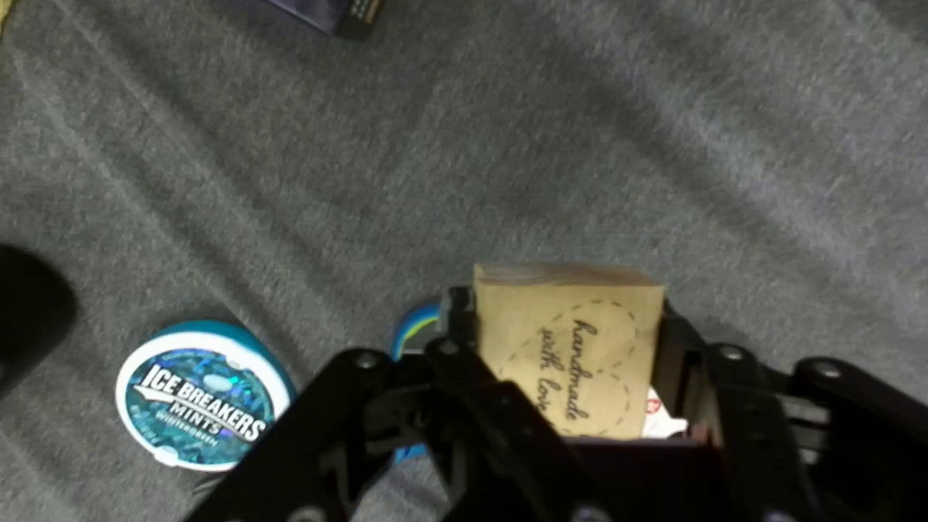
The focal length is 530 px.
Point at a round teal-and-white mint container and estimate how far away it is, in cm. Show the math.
Location: (207, 405)
Endpoints: (146, 449), (253, 336)
Span in pixels = √((253 - 146)² + (449 - 336)²) = 156 px
Physical span ≈ 7.6 cm
Depth = focal length · physical span / span in pixels = 530 · 7.6 / 156 = 25.8 cm
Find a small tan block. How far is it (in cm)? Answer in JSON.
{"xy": [572, 362], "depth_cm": 14.3}
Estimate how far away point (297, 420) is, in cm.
9.7
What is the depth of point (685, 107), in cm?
21.6
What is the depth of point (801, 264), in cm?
24.6
